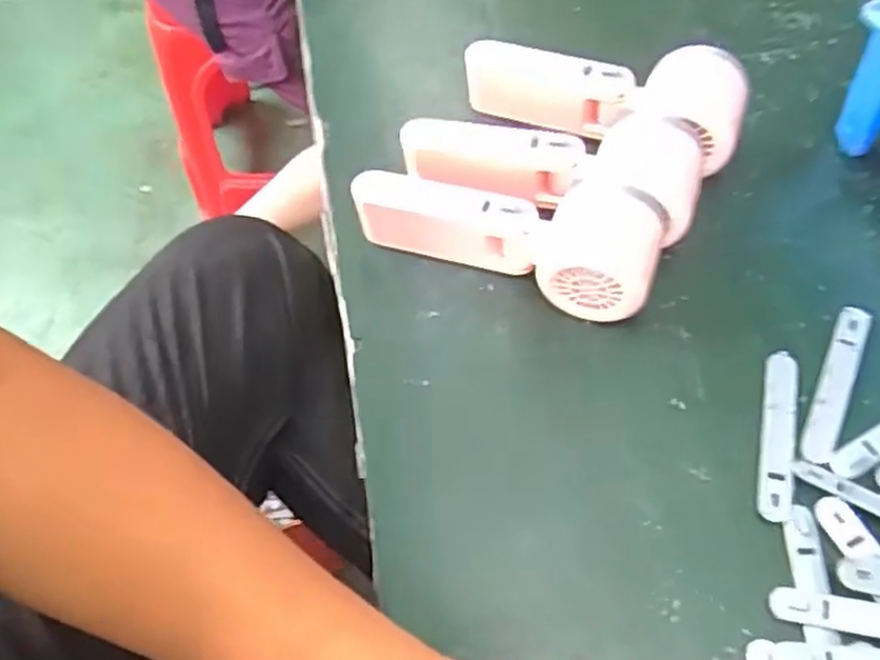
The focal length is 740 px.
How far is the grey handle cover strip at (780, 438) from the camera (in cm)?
37.5
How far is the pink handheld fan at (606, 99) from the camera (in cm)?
44.8
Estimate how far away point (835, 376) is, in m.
0.382
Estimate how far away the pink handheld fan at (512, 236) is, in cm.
40.7
